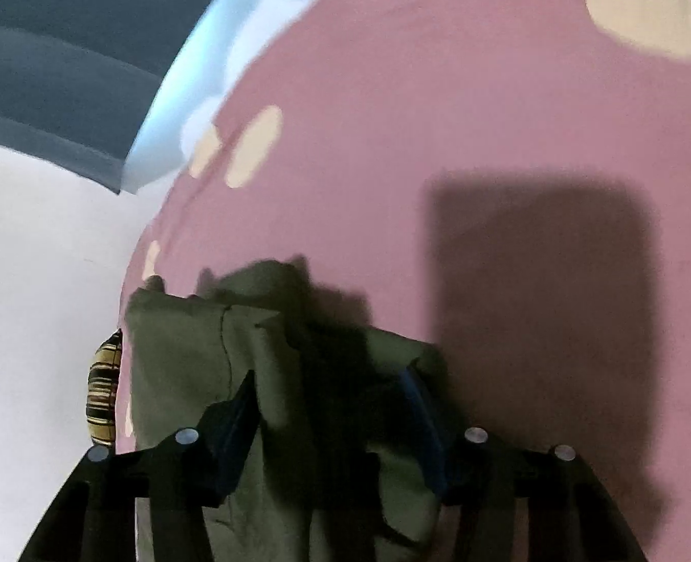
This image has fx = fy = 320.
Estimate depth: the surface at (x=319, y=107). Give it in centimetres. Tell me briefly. Depth: 20.5 centimeters.
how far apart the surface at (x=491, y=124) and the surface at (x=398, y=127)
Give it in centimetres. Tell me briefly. Roughly 5.0 centimeters.
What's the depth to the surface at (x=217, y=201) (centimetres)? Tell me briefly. That's 31.2 centimeters.
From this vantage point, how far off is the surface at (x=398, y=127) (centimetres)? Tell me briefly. About 14.2 centimeters.
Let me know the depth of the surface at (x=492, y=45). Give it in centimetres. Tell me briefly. Looks like 10.8 centimeters.
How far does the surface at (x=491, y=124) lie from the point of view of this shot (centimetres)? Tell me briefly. Roughly 10.5 centimeters from the viewpoint.
